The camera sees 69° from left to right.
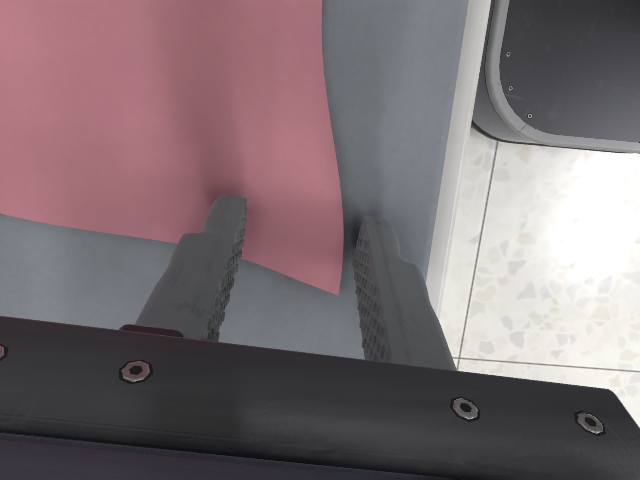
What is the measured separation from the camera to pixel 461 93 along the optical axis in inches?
6.59

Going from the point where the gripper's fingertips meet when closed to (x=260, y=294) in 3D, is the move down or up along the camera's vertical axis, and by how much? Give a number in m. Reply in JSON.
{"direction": "down", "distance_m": 0.024}

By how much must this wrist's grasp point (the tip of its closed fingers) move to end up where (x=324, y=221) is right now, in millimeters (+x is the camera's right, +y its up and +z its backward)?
(8, 4, -4)

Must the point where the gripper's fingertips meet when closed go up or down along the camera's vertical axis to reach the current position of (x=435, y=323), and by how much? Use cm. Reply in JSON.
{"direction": "down", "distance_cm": 2.3}

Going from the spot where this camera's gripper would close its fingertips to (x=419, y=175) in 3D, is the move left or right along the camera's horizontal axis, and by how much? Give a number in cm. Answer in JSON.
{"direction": "right", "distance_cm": 4.2}

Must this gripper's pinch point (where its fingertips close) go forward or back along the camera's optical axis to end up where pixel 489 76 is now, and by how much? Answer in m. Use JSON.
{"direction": "forward", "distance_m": 0.547}

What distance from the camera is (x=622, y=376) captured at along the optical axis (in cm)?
111.7

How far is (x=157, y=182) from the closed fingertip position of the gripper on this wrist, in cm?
5.4

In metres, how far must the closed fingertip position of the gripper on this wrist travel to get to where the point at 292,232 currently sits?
0.005

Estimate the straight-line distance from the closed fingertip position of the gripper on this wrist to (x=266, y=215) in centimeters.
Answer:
1.5

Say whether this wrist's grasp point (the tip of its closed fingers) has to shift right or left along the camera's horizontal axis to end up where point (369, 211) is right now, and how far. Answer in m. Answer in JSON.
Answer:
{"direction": "right", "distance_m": 0.025}

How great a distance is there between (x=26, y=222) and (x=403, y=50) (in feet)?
0.48

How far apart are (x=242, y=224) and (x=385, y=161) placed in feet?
0.18

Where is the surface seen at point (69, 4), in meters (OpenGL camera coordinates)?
(-0.082, 0.077, -0.150)

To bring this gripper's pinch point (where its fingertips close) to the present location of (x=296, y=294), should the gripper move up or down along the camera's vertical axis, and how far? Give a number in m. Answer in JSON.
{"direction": "down", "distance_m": 0.024}

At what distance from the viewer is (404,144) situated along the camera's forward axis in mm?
164

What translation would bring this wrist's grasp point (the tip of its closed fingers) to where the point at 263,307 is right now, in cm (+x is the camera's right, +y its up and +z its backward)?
(-1.5, -2.9, -1.4)

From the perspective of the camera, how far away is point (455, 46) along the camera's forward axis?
0.16 meters

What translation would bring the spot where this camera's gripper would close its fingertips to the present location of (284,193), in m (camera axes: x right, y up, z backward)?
(-0.006, 0.014, -0.002)

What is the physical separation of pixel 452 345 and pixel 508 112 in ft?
1.91
